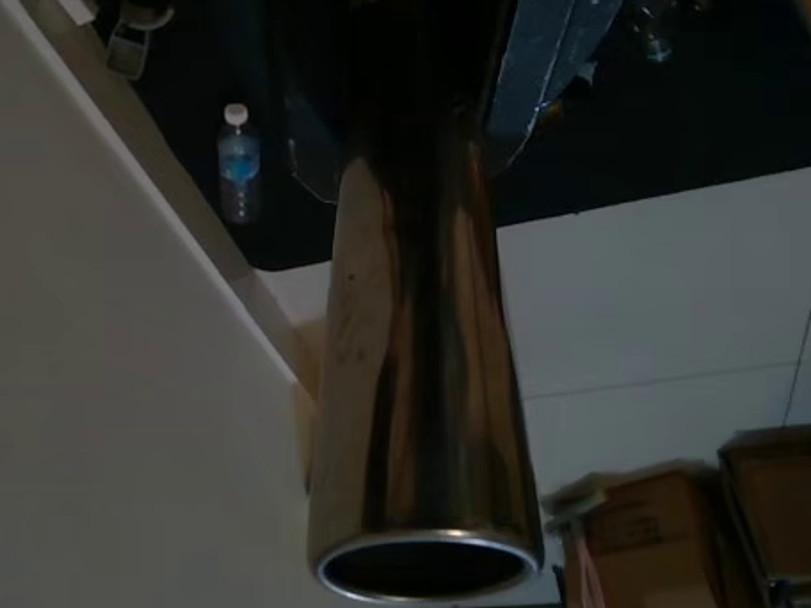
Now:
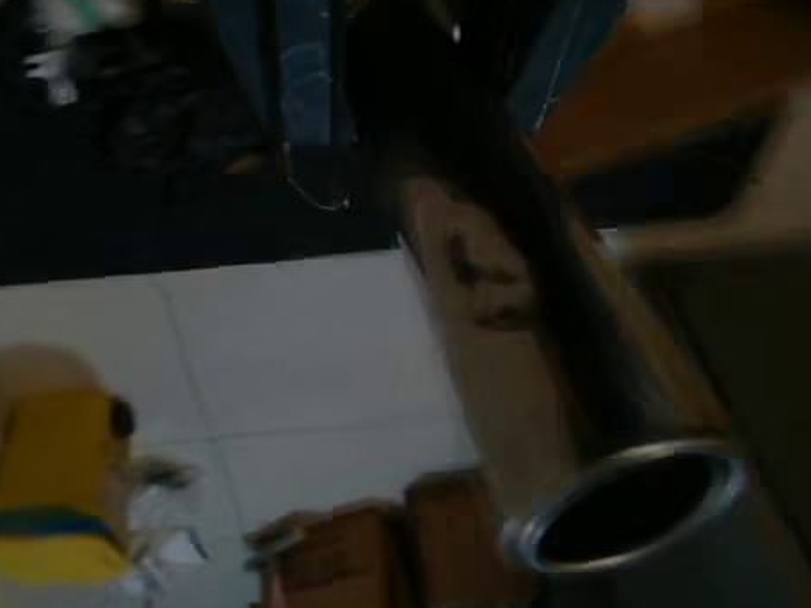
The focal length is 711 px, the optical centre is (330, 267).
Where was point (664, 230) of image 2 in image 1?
out of view
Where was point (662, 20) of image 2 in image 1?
out of view
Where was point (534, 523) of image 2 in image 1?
on the gripper
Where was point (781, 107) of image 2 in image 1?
out of view
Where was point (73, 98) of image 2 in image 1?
hidden
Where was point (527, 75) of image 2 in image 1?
on the gripper
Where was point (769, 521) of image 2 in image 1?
out of view
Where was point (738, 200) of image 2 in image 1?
out of view
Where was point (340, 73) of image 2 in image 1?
on the gripper
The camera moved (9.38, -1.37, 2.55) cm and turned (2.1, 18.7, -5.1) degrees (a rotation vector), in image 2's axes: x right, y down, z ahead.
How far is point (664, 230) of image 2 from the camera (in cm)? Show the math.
In image 1: out of view, so can't triangulate
Depth by eye ≈ 96.5 cm
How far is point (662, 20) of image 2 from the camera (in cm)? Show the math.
In image 1: out of view, so can't triangulate
Depth by eye ≈ 73.1 cm
